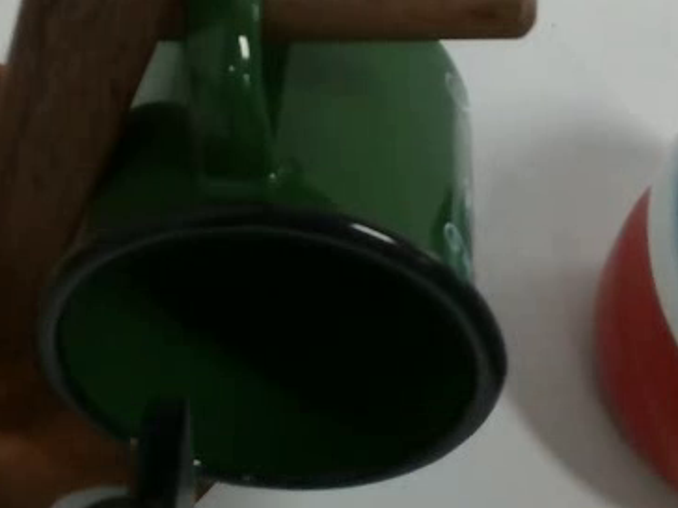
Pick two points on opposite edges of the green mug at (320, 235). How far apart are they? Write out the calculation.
Real size ≈ 7.6 cm
Edge pixels: (119, 146), (489, 310)
Apparent size = √((489 − 119)² + (310 − 146)²) = 405 px
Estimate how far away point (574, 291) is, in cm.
40.9
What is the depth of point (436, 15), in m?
0.19
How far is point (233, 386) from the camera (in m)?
0.26
